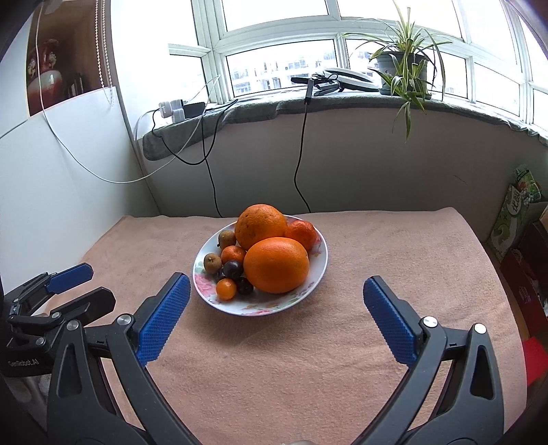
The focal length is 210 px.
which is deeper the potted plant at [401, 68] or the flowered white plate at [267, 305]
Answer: The potted plant.
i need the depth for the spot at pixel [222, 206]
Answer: 56.7 centimetres.
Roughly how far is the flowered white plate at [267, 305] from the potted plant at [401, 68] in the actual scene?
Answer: 44.0 centimetres.
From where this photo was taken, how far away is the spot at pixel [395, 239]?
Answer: 28.2 centimetres.
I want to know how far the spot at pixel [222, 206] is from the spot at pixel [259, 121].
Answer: 25.3 centimetres.
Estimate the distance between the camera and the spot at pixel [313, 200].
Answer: 50.6 centimetres.
